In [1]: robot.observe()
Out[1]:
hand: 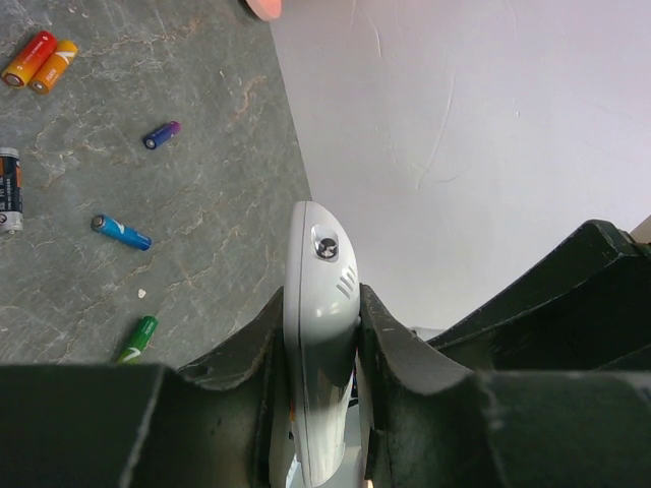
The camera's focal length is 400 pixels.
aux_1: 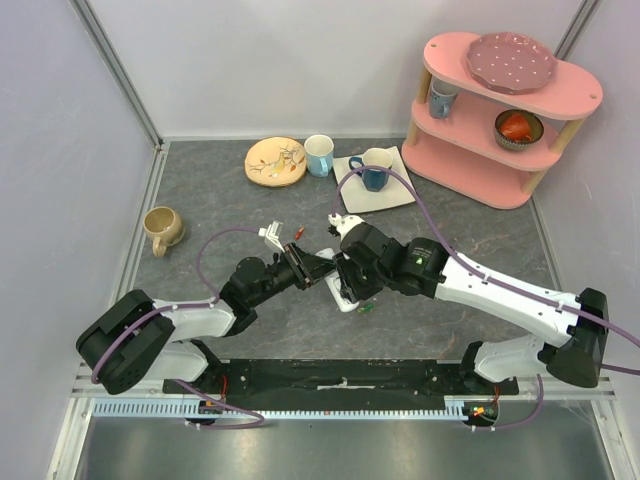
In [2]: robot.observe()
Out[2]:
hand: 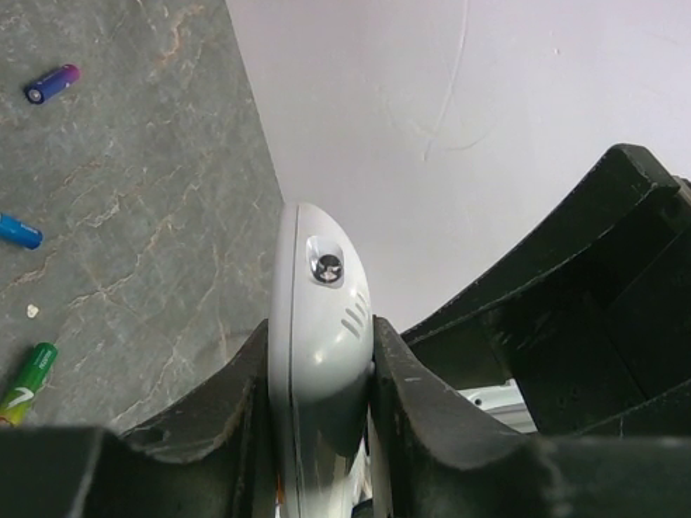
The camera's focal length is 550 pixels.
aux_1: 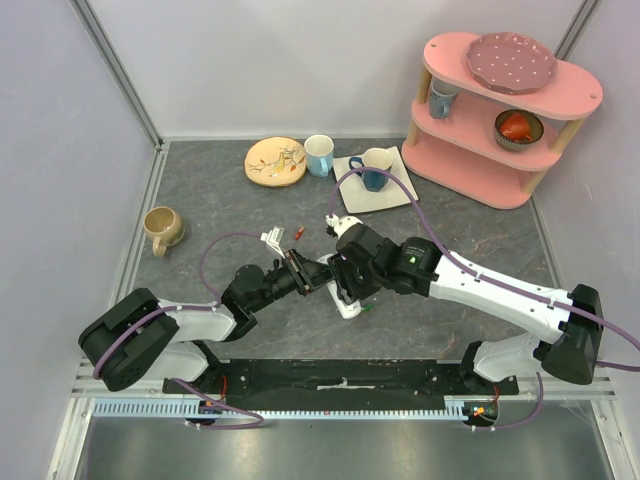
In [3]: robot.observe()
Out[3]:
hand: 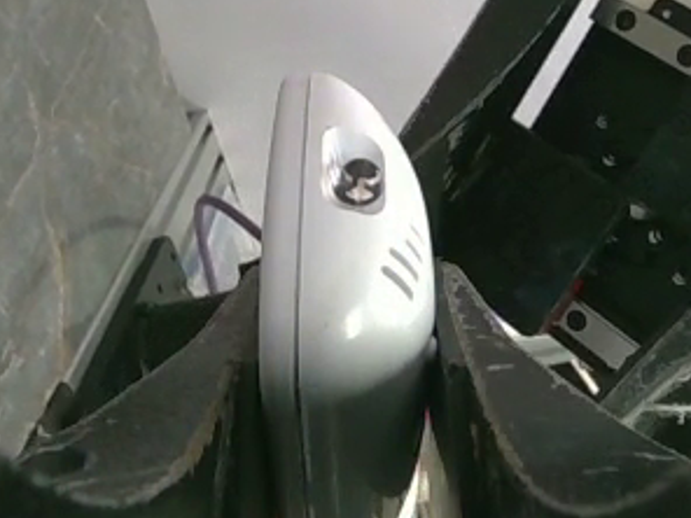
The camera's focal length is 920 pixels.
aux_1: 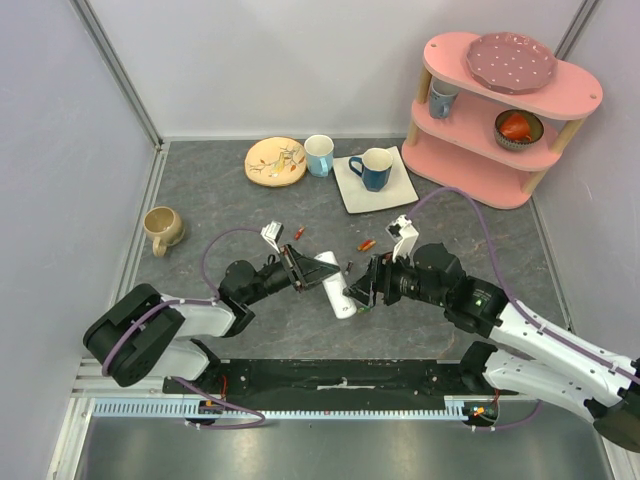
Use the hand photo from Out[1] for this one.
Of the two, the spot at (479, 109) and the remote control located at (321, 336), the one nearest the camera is the remote control located at (321, 336).
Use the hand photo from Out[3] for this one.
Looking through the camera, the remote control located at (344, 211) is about 97 mm away.
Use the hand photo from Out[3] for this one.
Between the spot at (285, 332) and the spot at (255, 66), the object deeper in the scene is the spot at (255, 66).
